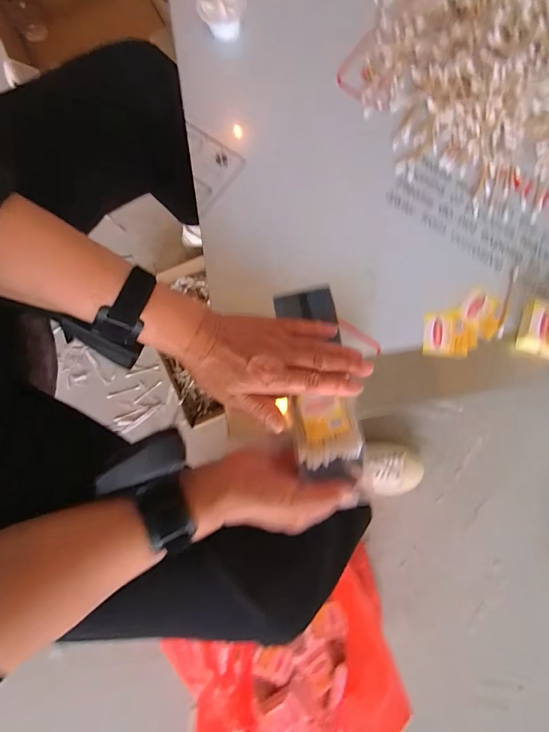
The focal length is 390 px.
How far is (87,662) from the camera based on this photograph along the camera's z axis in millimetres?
806

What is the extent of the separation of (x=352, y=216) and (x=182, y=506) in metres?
0.333

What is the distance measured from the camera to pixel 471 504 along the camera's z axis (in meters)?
0.783

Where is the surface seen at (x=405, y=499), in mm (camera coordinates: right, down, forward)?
(274, 270, 819)

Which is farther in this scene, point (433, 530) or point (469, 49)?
point (433, 530)

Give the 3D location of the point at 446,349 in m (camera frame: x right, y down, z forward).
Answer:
(0.170, -0.018, 0.374)

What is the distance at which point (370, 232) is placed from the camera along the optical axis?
412 millimetres

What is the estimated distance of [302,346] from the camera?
14.04 inches

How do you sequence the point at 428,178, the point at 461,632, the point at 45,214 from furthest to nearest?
the point at 461,632 > the point at 428,178 > the point at 45,214

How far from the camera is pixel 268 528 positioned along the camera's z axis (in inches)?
13.50

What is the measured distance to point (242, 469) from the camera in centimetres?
34.8

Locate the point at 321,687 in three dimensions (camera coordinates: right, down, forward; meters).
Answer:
(0.075, 0.493, 0.645)

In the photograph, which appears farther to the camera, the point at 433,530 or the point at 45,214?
the point at 433,530

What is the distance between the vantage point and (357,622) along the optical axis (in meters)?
0.533

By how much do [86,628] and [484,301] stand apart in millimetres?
463

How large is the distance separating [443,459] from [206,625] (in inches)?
23.86

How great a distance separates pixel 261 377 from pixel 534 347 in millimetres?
263

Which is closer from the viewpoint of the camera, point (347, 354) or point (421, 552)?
point (347, 354)

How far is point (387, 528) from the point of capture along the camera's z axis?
81.0 centimetres

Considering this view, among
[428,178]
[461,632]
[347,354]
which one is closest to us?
[347,354]

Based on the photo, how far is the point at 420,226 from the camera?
0.395m

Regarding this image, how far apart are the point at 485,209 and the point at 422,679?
787 millimetres

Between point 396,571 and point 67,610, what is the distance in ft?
2.181
